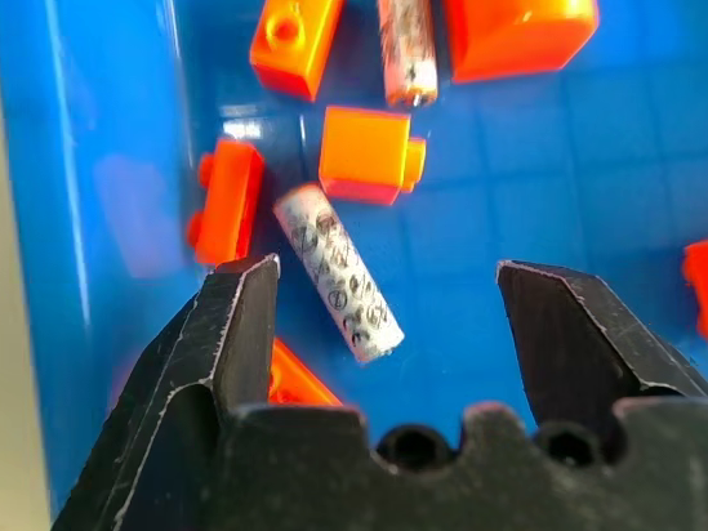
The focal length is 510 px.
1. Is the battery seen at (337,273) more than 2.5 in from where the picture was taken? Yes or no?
Yes
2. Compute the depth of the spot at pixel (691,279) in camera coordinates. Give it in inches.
About 5.4 in
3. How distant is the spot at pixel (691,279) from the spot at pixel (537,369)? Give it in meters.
About 0.077 m
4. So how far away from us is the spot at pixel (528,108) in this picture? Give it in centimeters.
About 14.2 cm
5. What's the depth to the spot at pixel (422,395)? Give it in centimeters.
About 14.0 cm
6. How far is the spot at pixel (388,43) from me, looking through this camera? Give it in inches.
About 5.2 in
